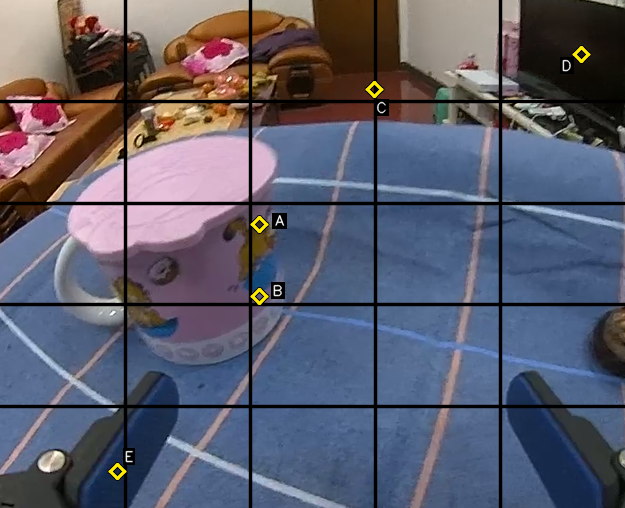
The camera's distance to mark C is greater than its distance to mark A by 326.4 cm.
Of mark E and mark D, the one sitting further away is mark D.
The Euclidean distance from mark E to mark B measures 11.9 cm.
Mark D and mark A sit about 166.1 cm from each other.
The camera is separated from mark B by 18.3 cm.
